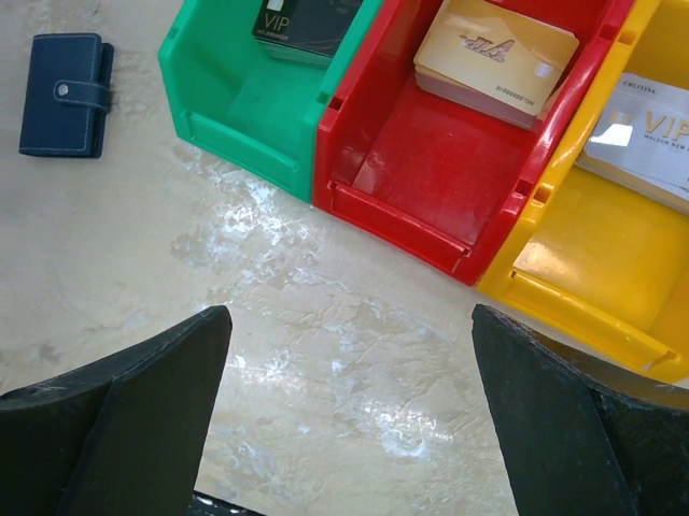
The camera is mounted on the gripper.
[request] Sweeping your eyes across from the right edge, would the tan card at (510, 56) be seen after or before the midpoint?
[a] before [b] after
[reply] [a]
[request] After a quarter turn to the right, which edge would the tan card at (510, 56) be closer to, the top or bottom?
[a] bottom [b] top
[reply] [a]
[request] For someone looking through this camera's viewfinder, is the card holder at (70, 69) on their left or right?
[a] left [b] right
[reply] [a]
